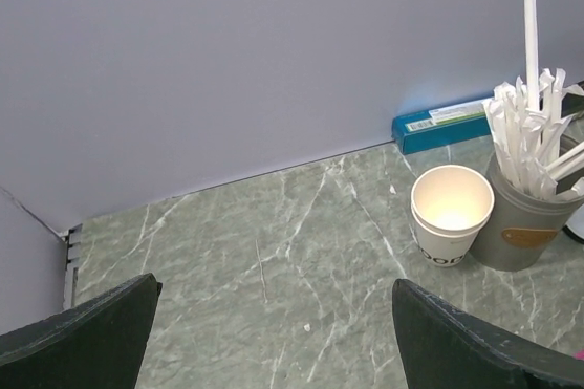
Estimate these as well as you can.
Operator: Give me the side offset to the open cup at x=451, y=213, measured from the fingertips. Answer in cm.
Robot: Right 18.6 cm
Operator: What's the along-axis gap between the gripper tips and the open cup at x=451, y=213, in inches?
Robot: 9.3 in
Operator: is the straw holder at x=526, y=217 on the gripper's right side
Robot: Yes
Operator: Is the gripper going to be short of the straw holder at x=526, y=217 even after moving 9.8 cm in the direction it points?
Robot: Yes
